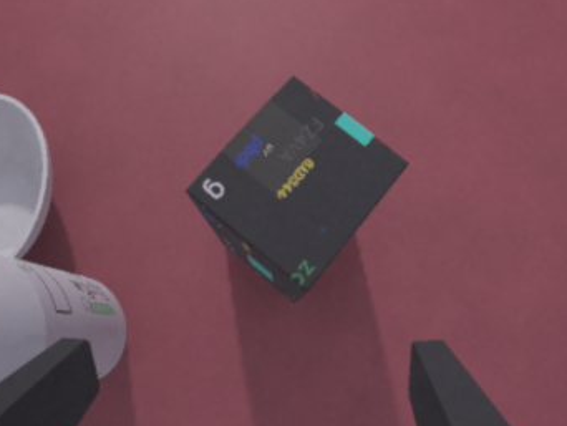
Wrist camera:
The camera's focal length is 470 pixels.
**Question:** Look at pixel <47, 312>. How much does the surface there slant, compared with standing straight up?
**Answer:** 0°.

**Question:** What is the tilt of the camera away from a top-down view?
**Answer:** 13°.

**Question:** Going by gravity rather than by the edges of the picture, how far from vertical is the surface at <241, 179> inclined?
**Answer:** 90°.

